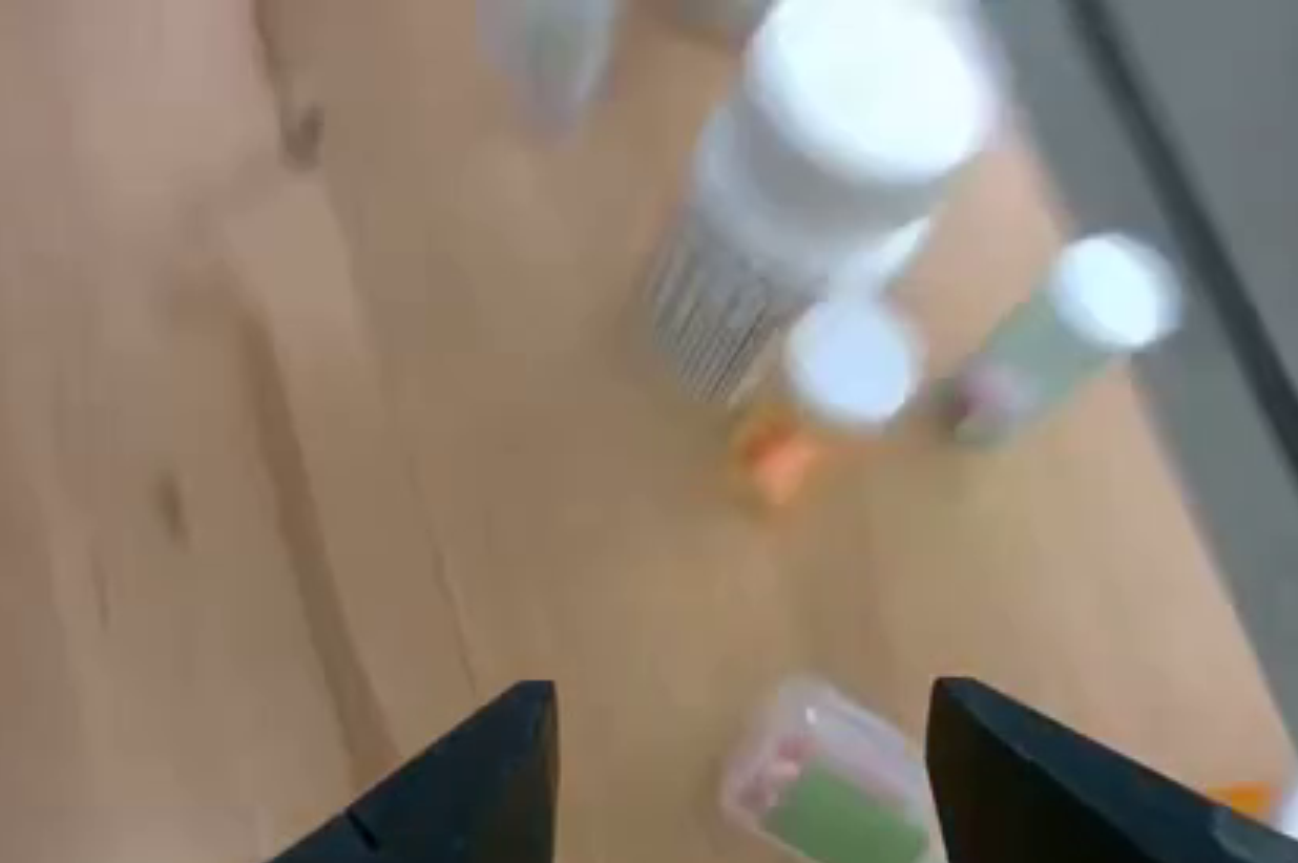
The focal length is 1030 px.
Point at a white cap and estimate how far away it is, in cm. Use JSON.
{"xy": [849, 348], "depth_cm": 19.8}
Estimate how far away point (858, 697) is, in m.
0.242
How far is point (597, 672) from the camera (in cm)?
23.1
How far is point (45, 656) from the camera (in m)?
0.342
